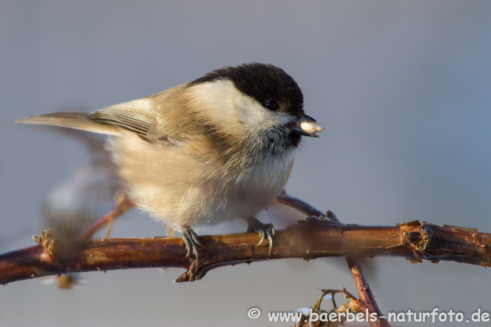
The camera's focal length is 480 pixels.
The surface at <283, 142> or the surface at <61, 251>, farther from camera?
=> It's the surface at <283, 142>.
What distance separates the small bird located at <205, 145> from the camera?
=> It's 158 millimeters away.
The surface at <288, 99> — depth?
=> Roughly 159 millimeters from the viewpoint.
Estimate the true distance between the surface at <288, 99> and the small bird located at <205, 145>.
=> Somewhere around 32 millimeters.
The surface at <284, 122> — depth?
=> Somewhere near 161 millimeters.
